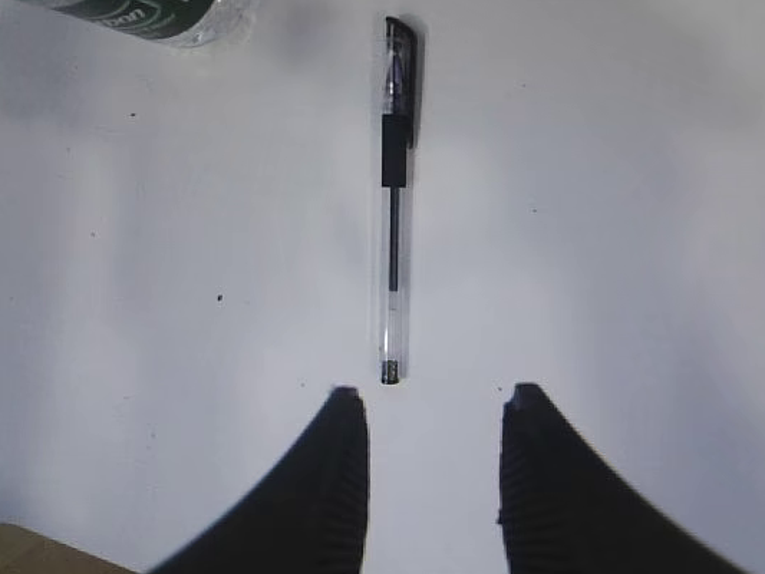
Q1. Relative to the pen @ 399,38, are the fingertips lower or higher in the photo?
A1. Lower

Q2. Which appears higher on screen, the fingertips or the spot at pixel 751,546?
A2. The fingertips

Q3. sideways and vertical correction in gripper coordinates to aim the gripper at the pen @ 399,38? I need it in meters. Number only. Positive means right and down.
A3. (-0.008, -0.036)

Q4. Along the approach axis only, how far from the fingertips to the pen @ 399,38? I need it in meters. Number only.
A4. 0.197

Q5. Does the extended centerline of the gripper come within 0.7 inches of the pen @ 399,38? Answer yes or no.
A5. No

